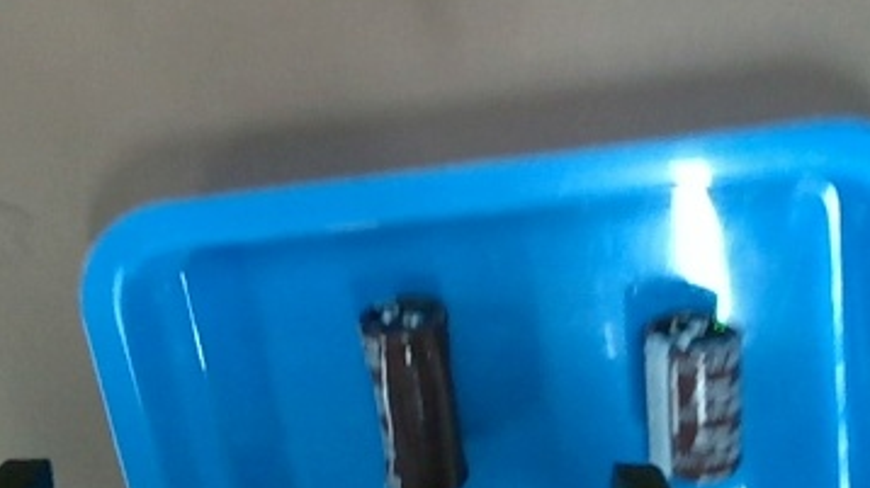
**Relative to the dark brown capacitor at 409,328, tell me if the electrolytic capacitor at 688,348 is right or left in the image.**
right

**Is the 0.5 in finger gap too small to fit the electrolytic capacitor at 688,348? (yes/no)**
yes

